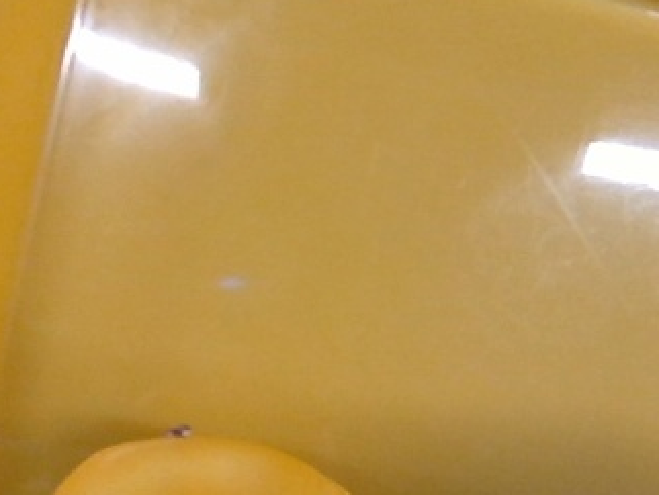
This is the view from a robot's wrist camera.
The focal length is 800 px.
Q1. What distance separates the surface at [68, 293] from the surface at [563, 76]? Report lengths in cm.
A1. Around 11 centimetres

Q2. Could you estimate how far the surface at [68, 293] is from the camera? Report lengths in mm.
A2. Around 157 millimetres

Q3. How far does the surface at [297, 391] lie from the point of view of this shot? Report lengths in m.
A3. Around 0.16 metres

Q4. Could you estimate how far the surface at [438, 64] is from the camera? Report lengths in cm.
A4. Around 17 centimetres

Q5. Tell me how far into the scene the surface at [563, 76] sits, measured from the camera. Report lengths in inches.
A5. Around 7 inches

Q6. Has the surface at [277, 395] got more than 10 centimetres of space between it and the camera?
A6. Yes

